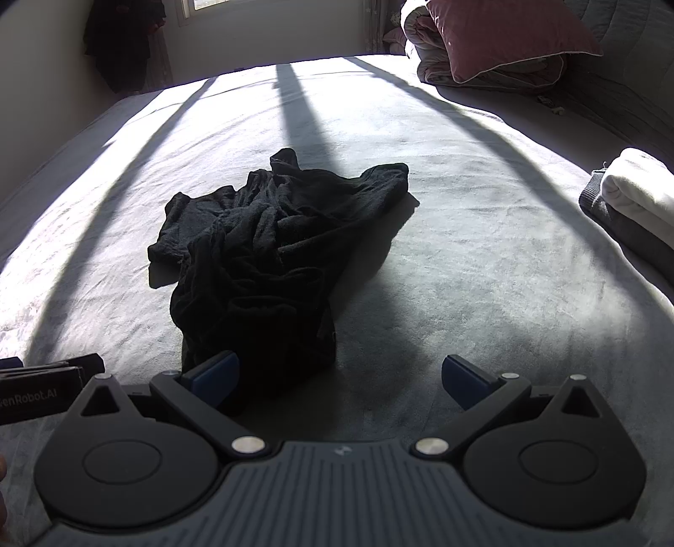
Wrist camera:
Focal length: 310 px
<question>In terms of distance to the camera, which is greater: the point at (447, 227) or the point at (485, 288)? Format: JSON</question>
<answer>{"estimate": "point at (447, 227)"}</answer>
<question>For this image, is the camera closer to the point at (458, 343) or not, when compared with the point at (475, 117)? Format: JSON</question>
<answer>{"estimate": true}</answer>
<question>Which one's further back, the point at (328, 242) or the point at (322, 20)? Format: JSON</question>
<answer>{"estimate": "point at (322, 20)"}</answer>
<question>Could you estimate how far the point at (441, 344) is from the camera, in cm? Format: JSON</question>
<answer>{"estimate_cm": 21.3}</answer>
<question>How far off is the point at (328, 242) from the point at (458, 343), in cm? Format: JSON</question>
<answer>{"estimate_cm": 13.6}</answer>
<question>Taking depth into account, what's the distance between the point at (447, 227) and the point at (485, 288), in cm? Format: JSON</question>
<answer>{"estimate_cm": 8.7}</answer>
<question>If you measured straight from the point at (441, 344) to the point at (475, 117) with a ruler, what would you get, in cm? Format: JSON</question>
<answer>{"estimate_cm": 52.8}</answer>
